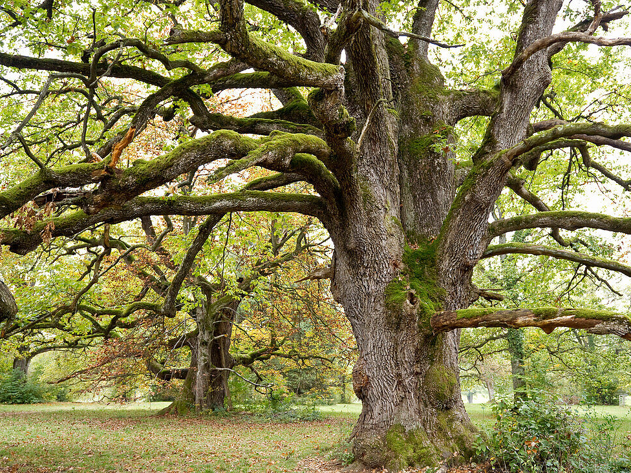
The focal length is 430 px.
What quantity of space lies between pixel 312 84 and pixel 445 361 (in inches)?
182

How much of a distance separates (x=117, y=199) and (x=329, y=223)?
3706mm

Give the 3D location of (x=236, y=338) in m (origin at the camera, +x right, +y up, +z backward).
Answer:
(-3.80, -4.96, -20.79)

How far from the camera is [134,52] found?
23.7 feet

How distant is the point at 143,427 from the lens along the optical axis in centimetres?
1327

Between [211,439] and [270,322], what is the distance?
19.8 feet

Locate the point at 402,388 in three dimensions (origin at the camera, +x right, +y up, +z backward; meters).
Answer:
(1.31, -2.29, -6.51)

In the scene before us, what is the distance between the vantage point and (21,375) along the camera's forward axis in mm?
24411

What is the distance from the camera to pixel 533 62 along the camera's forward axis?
7131 mm

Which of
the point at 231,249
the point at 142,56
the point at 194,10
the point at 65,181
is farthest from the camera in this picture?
the point at 231,249

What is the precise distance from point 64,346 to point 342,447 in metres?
11.4

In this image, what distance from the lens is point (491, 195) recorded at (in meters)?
6.47

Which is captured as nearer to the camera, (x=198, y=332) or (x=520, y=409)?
(x=520, y=409)

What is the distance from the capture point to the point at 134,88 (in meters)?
16.2

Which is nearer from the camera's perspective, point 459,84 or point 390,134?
point 390,134

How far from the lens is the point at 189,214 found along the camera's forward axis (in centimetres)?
611

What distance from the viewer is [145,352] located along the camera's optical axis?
48.5 feet

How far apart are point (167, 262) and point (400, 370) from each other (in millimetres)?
11139

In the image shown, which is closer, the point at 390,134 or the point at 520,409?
the point at 520,409

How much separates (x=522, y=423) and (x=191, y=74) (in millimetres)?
7003

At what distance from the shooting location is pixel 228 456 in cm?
848

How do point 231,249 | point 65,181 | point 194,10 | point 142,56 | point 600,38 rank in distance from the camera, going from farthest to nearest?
point 231,249
point 194,10
point 142,56
point 600,38
point 65,181

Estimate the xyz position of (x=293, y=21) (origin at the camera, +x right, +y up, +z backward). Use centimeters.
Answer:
(-39, 391, -780)
